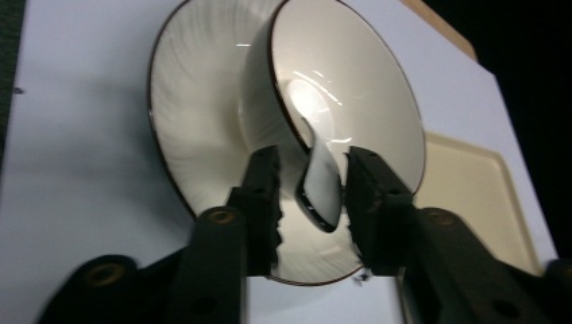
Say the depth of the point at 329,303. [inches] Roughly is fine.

7

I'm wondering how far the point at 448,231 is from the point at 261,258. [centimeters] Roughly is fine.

4

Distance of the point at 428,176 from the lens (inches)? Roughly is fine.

12

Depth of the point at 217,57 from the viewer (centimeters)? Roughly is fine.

17

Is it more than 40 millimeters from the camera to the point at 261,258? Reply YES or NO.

YES

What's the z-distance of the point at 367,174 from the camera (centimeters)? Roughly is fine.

9

